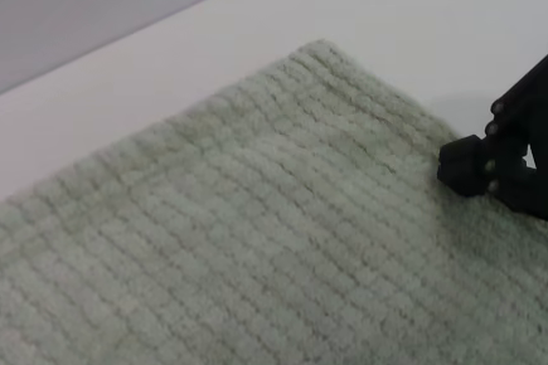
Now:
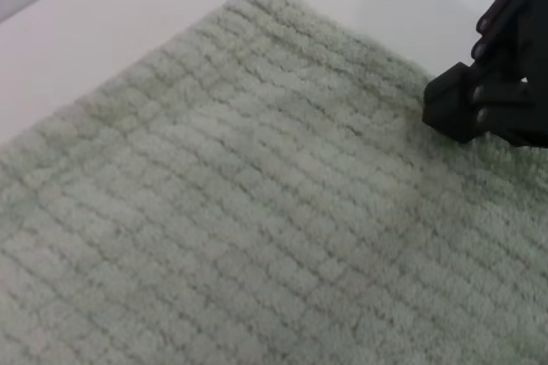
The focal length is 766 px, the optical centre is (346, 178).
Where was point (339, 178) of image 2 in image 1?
[376, 204]
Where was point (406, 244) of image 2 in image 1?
[427, 262]
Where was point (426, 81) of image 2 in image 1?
[450, 137]
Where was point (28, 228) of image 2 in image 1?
[121, 216]
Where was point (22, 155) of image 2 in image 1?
[120, 158]
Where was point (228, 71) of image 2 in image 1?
[289, 109]
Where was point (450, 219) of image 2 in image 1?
[464, 247]
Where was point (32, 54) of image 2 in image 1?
[124, 78]
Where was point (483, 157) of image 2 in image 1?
[493, 203]
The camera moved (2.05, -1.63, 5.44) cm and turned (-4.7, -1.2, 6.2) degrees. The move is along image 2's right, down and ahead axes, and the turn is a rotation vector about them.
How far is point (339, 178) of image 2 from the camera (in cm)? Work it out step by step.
In image 1: (376, 204)
Lens distortion: small
With the camera's turn undone = (376, 204) rotated by (4.7, 1.2, -6.2) degrees = (391, 137)
Parallax in x = 391 - 339 = 52 px
Pixels from centre = 391 - 346 = 45 px
Depth = (focal length · move right - pixels from centre · move ahead) / parallax = (766 · 2.05 - 45 · 5.44) / 52 = (1570.3 - 244.8) / 52 = 1325.5 / 52 = 25.5 cm
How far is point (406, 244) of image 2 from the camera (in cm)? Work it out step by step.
In image 1: (427, 262)
Lens distortion: small
With the camera's turn undone = (427, 262) rotated by (4.7, 1.2, -6.2) degrees = (448, 189)
Parallax in y = 189 - 244 = -55 px
Pixels from centre = 189 - 178 = 11 px
Depth = (focal length · move down - pixels from centre · move ahead) / parallax = (766 · (-1.63) - 11 · 5.44) / (-55) = (-1248.58 - 59.84) / (-55) = -1308.42 / (-55) = 23.8 cm
